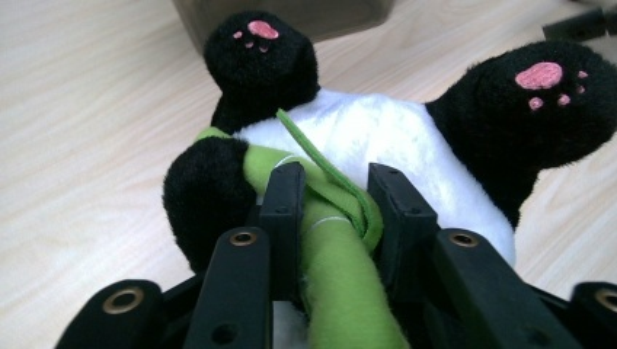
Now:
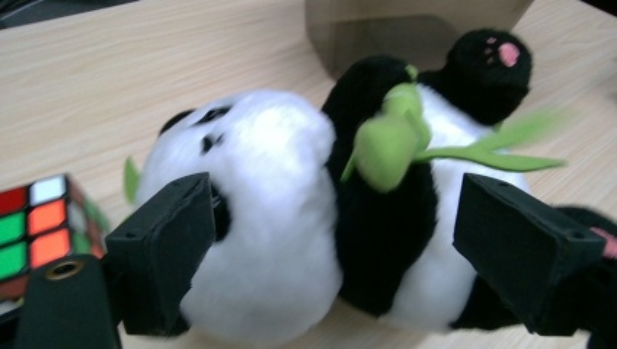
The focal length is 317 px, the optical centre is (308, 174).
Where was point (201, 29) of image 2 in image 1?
[72, 17]
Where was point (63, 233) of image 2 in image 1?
out of view
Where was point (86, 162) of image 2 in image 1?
out of view
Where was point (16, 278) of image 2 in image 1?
out of view
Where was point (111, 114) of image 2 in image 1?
out of view
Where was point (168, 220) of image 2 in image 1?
on the gripper
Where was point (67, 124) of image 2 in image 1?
out of view
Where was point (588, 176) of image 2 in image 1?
hidden
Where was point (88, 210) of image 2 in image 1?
out of view
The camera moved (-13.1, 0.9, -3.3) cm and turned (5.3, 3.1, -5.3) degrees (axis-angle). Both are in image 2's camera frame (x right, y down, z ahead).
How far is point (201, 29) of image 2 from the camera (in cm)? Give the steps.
Same point in image 1: (72, 17)
Lens distortion: small
Corrected for the turn = (72, 17) rotated by (-5.3, -3.1, 5.3) degrees = (70, 25)
Shift in x = 70 - 201 = -131 px
Pixels from centre = 70 - 308 = -238 px
Depth = (focal length * move right - pixels from centre * move ahead) / shift = (317 * (-13.1) - (-238) * (-3.3)) / (-131) = (-4152.7 - 785.4) / (-131) = -4938.1 / (-131) = 37.7 cm
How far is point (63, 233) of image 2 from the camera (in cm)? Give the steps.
Same point in image 1: out of view, so can't triangulate
Depth by eye ≈ 15.8 cm
